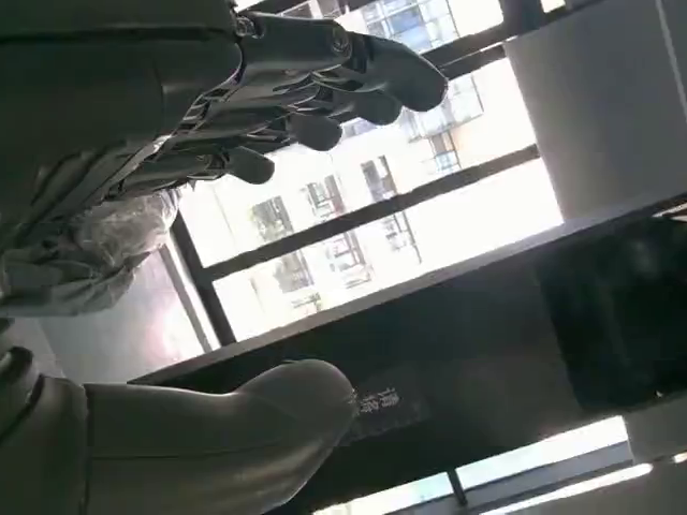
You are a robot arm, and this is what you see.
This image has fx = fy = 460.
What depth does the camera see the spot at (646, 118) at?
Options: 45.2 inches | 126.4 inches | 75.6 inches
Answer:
75.6 inches
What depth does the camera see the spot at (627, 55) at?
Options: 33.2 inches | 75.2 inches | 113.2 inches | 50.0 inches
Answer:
75.2 inches
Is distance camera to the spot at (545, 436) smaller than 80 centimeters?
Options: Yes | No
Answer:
Yes
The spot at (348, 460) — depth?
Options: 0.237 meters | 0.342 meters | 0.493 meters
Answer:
0.342 meters
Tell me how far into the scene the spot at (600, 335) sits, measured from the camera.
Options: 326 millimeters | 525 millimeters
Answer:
326 millimeters
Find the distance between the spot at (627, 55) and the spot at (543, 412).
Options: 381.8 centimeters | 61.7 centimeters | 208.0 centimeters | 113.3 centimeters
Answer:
208.0 centimeters
